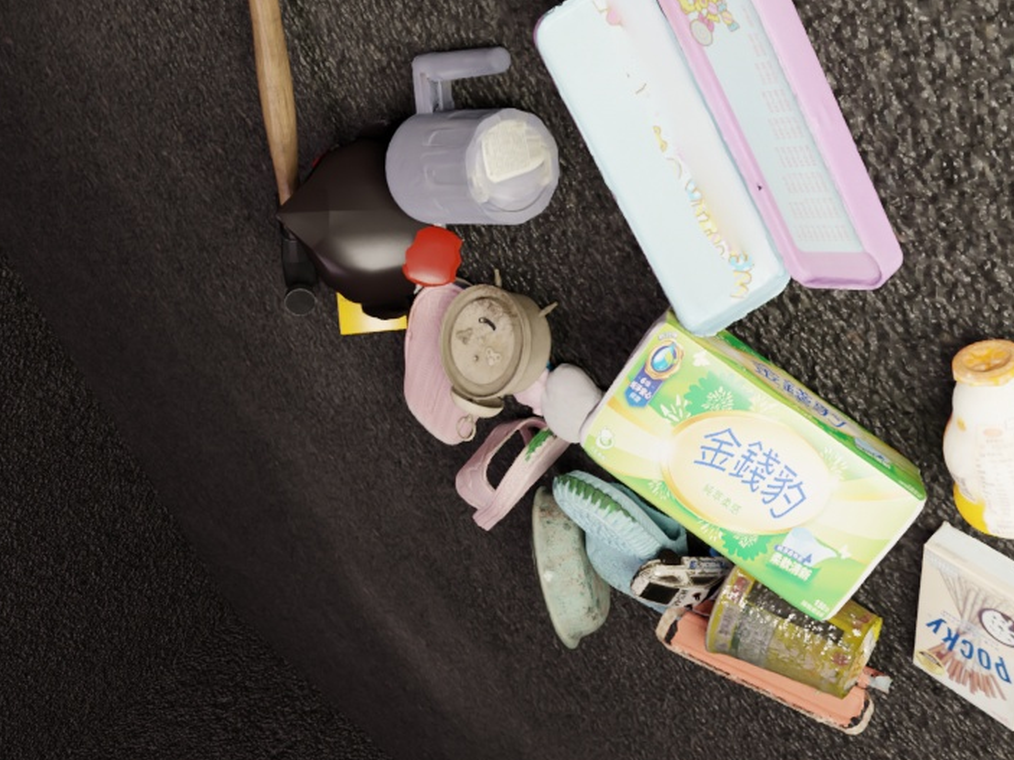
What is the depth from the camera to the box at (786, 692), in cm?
106.4
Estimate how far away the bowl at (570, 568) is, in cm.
124.9
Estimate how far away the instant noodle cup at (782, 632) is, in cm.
100.6
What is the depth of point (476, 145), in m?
0.891
